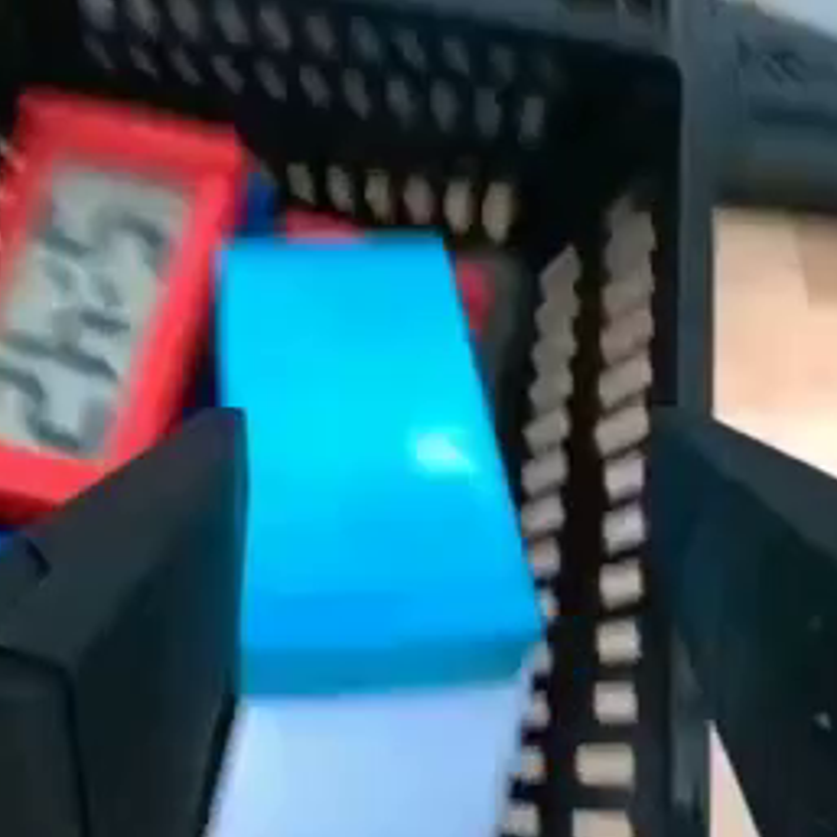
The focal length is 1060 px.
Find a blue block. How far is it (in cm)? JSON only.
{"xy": [385, 555], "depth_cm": 13.9}
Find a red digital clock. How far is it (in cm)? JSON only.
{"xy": [47, 382], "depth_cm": 14.7}
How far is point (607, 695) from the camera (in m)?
0.136
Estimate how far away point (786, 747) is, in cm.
7.9
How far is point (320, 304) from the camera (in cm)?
16.0
